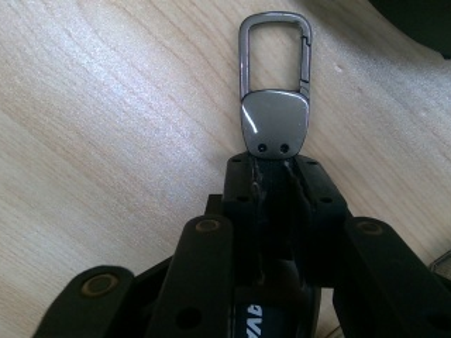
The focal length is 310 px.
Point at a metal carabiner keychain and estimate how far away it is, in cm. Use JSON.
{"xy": [274, 109], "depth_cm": 8.1}
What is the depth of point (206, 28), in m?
0.093
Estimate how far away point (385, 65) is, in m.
0.095
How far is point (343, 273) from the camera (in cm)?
7.1
